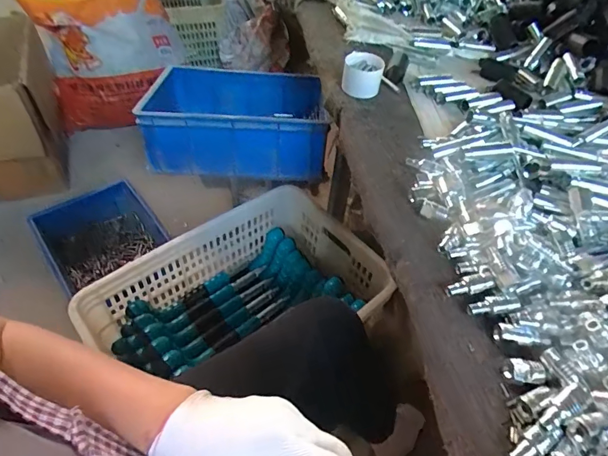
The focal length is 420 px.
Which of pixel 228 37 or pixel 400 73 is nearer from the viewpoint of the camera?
pixel 400 73

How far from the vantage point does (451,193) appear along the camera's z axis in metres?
0.520

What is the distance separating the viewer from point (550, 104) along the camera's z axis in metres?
0.716

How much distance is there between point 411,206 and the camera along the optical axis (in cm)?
53.5

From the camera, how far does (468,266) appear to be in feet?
1.531

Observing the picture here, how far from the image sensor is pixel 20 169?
115.5 centimetres

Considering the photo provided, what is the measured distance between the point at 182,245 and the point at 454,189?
1.782ft

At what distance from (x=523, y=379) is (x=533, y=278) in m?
0.115

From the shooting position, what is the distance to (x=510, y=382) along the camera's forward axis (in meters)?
0.391

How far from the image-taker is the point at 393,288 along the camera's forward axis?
78.0 cm

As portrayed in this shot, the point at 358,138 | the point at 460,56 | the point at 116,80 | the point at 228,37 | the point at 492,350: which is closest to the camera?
the point at 492,350

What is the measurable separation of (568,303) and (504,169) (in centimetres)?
22.7

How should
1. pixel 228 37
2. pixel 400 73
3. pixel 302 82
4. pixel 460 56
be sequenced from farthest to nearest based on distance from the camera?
1. pixel 228 37
2. pixel 302 82
3. pixel 460 56
4. pixel 400 73

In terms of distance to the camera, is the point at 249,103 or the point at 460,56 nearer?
the point at 460,56

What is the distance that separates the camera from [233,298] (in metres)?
0.959

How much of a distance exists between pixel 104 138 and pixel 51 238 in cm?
38.8

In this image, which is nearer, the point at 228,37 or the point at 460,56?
the point at 460,56

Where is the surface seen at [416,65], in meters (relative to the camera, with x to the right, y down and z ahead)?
(0.211, -0.305, 0.783)

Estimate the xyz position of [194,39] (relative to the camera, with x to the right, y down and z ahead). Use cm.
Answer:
(-41.7, -71.7, 158.2)

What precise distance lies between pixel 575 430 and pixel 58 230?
120.6cm

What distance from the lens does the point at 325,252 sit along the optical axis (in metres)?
0.987

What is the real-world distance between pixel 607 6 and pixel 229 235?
89.5 centimetres

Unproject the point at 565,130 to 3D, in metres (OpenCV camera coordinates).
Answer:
(0.411, -0.154, 0.654)
